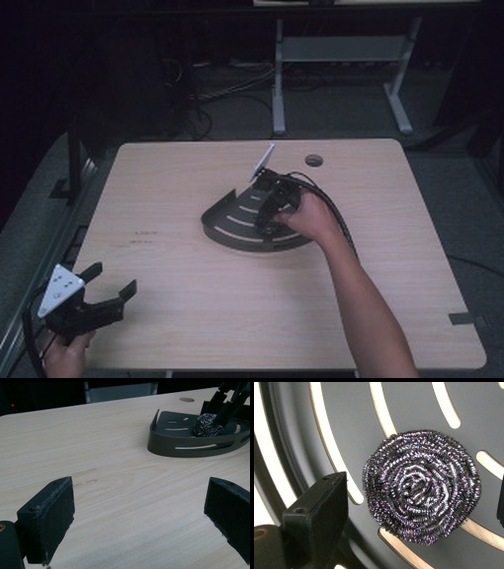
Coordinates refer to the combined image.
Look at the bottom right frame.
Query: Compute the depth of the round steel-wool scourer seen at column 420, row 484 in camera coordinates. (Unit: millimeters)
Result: 107 mm.
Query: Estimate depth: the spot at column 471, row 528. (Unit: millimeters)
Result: 137 mm.
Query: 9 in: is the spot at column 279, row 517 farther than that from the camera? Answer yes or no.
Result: No.
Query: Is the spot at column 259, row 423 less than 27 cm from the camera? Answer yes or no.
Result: Yes.
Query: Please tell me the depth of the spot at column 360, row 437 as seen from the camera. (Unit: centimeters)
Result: 14.5 cm.
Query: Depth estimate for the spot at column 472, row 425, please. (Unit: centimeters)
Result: 13.3 cm.
